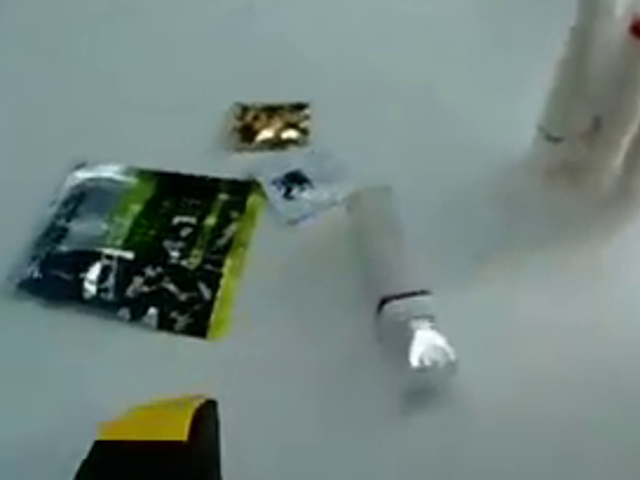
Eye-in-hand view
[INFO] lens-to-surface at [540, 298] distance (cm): 27.3
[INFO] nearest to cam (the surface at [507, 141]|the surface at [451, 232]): surface at [451, 232]
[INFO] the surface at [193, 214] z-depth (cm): 31.8
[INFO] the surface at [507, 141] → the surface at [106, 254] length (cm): 31.3
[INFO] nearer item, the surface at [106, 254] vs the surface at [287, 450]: surface at [287, 450]
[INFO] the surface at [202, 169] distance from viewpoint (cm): 35.0
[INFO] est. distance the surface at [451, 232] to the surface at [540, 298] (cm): 7.1
